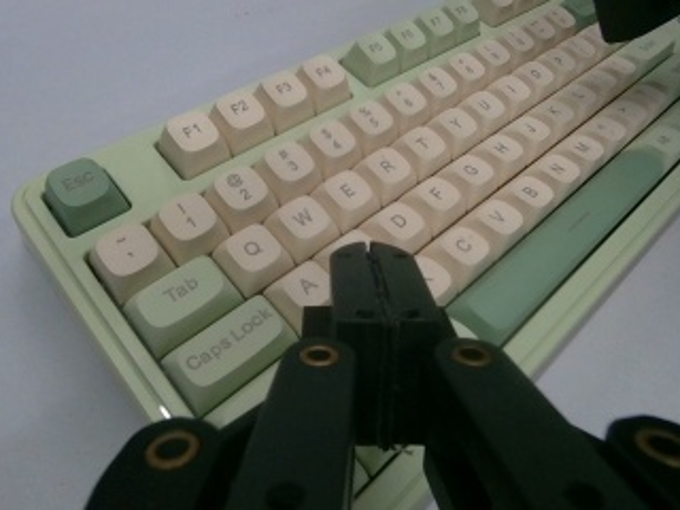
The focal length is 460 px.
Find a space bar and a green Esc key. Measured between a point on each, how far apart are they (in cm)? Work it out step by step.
Space bar: pixel (504, 296), depth ≈ 13.6 cm
Green Esc key: pixel (81, 196), depth ≈ 13.1 cm
Offset in the image plane ≈ 12.6 cm
Depth offset = 13.6 − 13.1 = 0.5 cm
Total distance = √(offset in the image plane² + depth offset²) = √(12.6² + 0.5²) = 12.6 cm
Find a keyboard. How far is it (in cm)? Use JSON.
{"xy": [485, 141], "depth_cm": 17.3}
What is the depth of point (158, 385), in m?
0.12
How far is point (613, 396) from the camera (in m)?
0.15
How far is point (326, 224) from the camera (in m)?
0.14
